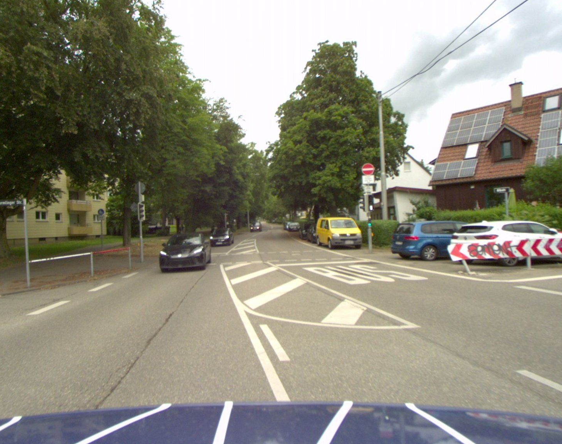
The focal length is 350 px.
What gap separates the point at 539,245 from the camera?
38.7 ft

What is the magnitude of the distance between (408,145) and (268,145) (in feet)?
42.5

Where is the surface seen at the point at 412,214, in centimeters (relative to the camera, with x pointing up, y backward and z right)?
(55, -2986, 1003)

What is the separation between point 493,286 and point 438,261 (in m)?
6.48

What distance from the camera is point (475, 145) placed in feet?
84.1

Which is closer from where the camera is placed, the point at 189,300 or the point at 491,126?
the point at 189,300

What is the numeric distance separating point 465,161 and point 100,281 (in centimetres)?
2327

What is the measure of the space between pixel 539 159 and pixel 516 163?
41.2 inches

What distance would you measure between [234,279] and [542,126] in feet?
73.6

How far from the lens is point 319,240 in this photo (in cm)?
2476

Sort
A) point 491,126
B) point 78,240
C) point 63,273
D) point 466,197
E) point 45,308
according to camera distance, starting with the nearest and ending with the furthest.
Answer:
point 45,308
point 63,273
point 466,197
point 491,126
point 78,240

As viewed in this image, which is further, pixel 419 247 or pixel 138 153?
pixel 138 153

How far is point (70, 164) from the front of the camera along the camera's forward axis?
15.4 metres

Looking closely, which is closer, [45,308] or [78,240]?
[45,308]

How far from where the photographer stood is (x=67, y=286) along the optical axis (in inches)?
441

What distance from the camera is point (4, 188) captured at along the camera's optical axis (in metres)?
19.4

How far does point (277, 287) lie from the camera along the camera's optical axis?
10142 millimetres

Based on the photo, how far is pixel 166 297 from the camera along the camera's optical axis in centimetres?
883

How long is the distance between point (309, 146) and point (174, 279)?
914 inches

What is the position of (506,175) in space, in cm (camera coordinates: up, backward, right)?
(268, -2271, 1270)

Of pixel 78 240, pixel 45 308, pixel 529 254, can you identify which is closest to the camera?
pixel 45 308

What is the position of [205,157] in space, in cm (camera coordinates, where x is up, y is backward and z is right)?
(426, -2305, -524)

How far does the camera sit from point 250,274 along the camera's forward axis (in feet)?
42.7
